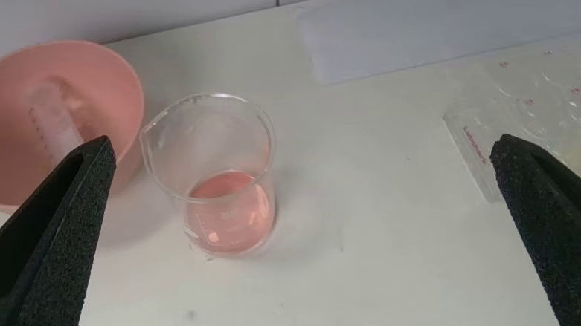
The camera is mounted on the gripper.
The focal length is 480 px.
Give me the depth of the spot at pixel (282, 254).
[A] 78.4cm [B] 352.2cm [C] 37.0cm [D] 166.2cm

C

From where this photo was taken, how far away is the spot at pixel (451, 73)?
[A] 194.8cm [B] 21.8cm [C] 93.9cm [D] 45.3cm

D

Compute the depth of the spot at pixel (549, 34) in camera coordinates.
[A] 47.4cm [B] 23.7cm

A

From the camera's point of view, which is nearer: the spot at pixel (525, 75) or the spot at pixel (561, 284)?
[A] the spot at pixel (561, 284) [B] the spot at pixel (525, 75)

A

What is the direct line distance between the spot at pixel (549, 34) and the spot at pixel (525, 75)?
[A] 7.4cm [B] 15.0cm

B

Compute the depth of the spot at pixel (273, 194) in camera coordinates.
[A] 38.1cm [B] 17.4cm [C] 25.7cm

A

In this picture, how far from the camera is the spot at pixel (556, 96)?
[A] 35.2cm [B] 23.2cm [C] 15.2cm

A

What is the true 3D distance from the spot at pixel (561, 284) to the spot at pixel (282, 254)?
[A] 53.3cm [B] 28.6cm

B

